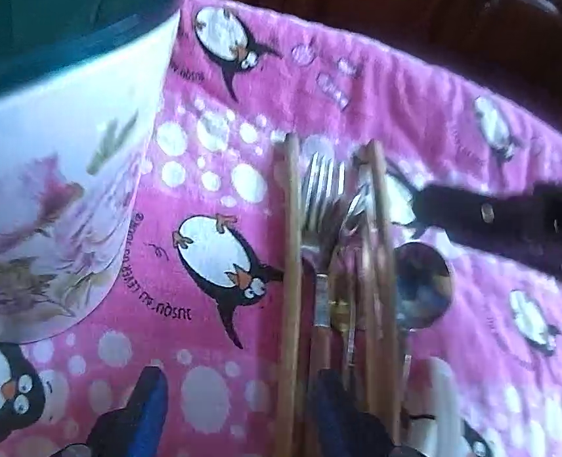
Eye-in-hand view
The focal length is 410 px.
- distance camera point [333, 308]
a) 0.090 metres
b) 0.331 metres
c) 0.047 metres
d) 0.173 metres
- d) 0.173 metres
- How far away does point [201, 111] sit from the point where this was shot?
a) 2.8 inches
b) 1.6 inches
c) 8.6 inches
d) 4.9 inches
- c) 8.6 inches
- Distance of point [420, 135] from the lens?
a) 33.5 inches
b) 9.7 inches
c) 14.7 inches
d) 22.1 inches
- b) 9.7 inches
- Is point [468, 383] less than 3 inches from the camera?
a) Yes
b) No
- b) No
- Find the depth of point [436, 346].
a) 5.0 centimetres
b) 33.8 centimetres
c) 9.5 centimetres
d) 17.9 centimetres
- d) 17.9 centimetres
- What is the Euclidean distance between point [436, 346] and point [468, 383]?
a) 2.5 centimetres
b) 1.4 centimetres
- a) 2.5 centimetres
